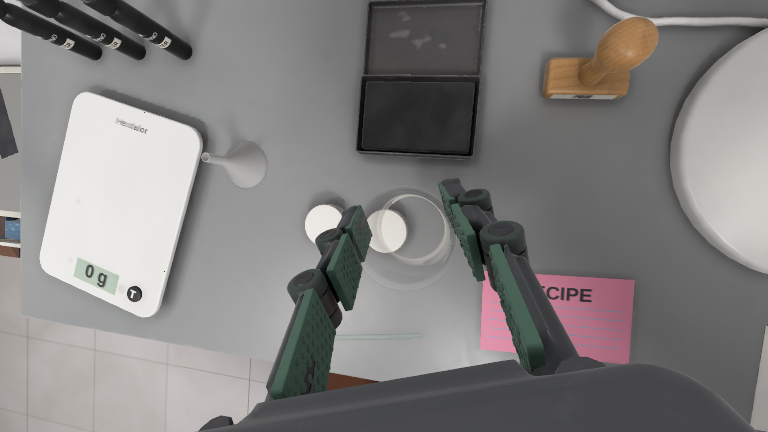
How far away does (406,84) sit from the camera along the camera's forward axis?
262mm

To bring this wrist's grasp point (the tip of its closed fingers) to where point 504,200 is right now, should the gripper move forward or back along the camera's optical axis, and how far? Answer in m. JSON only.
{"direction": "forward", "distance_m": 0.096}

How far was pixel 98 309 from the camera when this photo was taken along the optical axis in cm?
34.8

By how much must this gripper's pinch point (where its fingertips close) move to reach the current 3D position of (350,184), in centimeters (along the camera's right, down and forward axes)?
(-4.6, -3.6, 11.9)

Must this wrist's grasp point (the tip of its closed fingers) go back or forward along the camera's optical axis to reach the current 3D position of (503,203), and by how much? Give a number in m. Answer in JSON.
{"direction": "forward", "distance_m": 0.096}

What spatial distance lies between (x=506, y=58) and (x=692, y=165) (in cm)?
17.3

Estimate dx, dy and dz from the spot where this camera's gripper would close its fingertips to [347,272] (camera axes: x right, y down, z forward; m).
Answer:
(-0.029, 0.023, -0.034)

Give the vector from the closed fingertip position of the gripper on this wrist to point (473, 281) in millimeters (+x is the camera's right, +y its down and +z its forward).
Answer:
(74, 59, 104)

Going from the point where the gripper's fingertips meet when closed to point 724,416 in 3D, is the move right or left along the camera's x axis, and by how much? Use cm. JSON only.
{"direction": "right", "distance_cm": 2.5}

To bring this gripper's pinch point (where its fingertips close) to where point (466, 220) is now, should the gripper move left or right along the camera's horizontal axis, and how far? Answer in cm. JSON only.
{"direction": "right", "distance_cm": 2.4}

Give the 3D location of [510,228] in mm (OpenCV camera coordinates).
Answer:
(46, 5, 104)

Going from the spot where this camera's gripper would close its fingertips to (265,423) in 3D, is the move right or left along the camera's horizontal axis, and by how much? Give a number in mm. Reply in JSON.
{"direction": "left", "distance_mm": 32}

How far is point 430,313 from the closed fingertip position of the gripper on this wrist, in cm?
14.9

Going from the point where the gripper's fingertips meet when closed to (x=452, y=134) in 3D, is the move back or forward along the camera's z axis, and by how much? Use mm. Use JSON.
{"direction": "forward", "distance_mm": 87}

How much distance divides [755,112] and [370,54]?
0.307m

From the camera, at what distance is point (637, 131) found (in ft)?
0.805

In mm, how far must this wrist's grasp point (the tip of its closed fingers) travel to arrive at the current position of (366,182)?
126

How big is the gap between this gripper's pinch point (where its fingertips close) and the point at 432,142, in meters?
0.120

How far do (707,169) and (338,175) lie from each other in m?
0.308

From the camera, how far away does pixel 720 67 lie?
222mm
